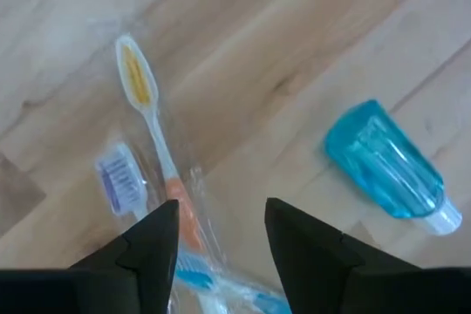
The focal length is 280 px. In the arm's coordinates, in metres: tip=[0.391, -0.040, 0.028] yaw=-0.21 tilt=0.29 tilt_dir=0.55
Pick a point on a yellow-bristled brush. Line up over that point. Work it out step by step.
Yellow-bristled brush: pixel (137, 77)
Spot straight below the gripper: (204, 185)
Offset right in the picture: about -0.032 m
Offset up in the picture: about 0.054 m
Picture right, in the arm's axes = (cos(yaw), sin(yaw)) = (cos(-0.21), sin(-0.21)) = (0.978, -0.208)
Picture up, in the arm's axes = (-sin(yaw), cos(yaw)) = (0.208, 0.978)
Move = offset right * picture right + offset up * picture up = -0.032 * (0.978, -0.208) + 0.054 * (0.208, 0.978) = (-0.020, 0.059) m
New position = tip + move = (0.391, -0.040) + (-0.020, 0.059) = (0.371, 0.019) m
Distance to move = sqrt((-0.020)^2 + 0.059^2) = 0.062 m
Lined up already (within 0.02 m)? 0.062 >= 0.02, so no
